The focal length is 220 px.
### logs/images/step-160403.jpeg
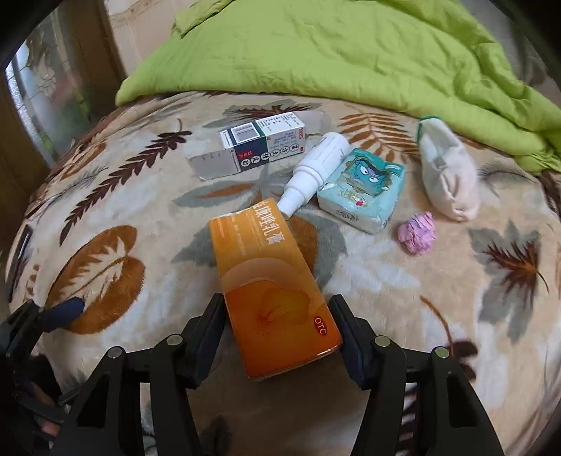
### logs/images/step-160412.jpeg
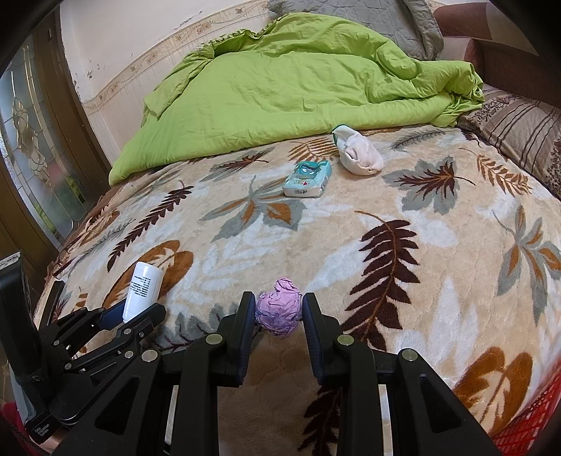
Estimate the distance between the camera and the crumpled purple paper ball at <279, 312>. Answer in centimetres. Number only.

11.2

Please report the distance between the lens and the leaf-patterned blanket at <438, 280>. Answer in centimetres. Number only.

13.7

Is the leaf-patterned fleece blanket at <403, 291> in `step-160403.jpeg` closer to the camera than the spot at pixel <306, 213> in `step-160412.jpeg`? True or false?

True.

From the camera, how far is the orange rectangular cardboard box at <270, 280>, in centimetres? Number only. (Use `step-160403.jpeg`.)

10.4

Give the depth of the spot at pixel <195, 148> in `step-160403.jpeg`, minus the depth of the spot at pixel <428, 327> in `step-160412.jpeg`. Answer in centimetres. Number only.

11.9

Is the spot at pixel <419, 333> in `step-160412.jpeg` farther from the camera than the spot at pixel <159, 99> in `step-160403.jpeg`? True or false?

False.

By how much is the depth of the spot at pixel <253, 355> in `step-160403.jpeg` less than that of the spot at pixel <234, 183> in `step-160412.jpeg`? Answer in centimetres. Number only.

28.3

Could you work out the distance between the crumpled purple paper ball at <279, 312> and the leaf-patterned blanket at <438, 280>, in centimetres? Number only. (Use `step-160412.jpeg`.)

13.2

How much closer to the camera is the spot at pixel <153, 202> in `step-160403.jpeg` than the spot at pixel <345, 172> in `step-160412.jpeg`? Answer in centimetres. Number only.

11.4

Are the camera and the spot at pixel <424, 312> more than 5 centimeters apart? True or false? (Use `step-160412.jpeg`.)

True.

